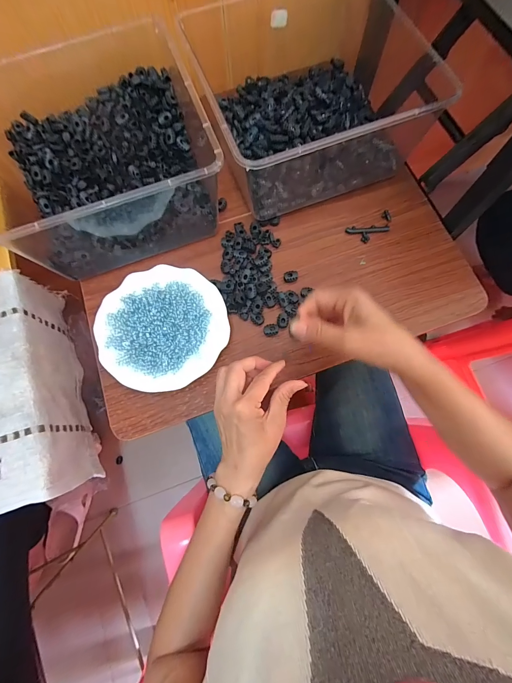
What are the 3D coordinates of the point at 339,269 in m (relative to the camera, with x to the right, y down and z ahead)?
(0.132, -0.114, 0.468)

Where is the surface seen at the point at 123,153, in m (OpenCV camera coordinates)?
(-0.206, -0.292, 0.462)

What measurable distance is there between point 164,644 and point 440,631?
0.274m

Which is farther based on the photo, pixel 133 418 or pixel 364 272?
pixel 364 272

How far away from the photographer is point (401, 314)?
0.429m

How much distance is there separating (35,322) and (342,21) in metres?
0.721

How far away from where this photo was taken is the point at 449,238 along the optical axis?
0.469 meters

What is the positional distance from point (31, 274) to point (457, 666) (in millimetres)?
721

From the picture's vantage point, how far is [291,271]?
456 millimetres

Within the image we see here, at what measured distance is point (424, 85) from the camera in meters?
0.488

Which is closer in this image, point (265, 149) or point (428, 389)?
point (428, 389)

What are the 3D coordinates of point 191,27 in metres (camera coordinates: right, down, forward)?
(-0.102, -0.492, 0.467)

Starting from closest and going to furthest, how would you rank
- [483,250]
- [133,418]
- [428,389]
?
[428,389] → [133,418] → [483,250]

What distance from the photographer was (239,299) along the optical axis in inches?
17.35

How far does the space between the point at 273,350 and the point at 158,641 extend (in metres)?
0.351

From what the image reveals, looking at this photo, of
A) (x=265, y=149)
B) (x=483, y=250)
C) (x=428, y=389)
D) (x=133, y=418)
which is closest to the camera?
(x=428, y=389)

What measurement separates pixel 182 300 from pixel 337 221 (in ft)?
0.931

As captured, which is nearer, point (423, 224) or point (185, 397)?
point (185, 397)

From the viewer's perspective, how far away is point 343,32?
50.3 cm

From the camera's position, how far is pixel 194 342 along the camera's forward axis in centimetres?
42.4

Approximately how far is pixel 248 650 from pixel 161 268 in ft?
1.404

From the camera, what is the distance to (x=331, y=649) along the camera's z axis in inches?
7.64

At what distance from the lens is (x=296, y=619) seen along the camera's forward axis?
216 millimetres
